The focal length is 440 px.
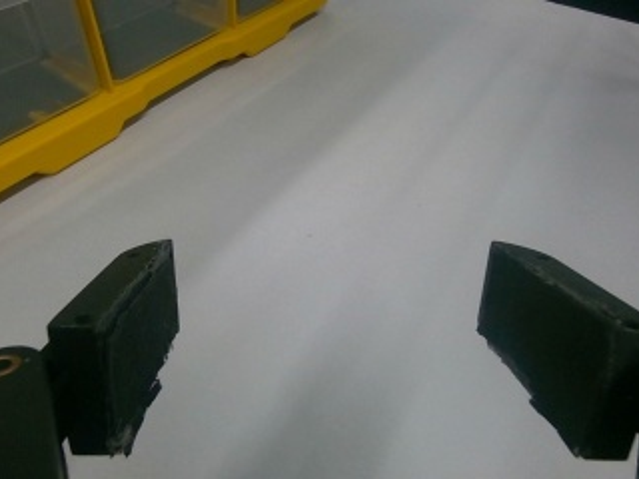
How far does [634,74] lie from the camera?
0.416 m

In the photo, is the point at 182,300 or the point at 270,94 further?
the point at 270,94

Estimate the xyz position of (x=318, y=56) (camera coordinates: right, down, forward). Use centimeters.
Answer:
(-0.1, -15.8, 37.6)

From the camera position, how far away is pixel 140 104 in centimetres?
28.5

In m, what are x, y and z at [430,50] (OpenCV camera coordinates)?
(0.102, -0.174, 0.406)

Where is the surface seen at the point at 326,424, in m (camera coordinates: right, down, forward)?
(0.003, 0.078, 0.182)

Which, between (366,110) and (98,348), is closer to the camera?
(98,348)

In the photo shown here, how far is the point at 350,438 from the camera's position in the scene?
180mm

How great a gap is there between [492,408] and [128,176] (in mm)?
233

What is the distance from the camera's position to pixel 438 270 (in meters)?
0.243

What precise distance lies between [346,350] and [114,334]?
0.485 ft

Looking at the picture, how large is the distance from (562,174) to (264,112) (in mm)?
214

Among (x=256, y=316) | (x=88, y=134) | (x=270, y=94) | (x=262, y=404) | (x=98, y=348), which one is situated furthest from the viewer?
(x=270, y=94)

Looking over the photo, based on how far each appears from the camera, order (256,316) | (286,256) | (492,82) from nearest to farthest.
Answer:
1. (256,316)
2. (286,256)
3. (492,82)

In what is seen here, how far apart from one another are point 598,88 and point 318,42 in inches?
9.81

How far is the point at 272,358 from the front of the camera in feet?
0.650

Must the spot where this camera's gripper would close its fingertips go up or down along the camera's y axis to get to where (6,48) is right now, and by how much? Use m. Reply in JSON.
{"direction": "up", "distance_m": 0.104}

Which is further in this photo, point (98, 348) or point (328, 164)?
point (328, 164)

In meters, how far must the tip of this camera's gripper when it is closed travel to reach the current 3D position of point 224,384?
0.102

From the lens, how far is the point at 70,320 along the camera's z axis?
0.220 ft

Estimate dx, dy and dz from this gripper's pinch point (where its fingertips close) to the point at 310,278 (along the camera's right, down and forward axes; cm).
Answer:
(-0.7, 1.3, 11.5)

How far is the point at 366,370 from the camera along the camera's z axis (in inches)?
7.90

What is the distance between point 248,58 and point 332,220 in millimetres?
188

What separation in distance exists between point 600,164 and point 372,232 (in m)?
0.190

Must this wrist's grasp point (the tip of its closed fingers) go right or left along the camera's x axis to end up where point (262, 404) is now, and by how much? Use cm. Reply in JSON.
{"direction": "left", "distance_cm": 2.7}

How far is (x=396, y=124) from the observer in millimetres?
325

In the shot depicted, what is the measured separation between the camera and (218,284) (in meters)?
0.219
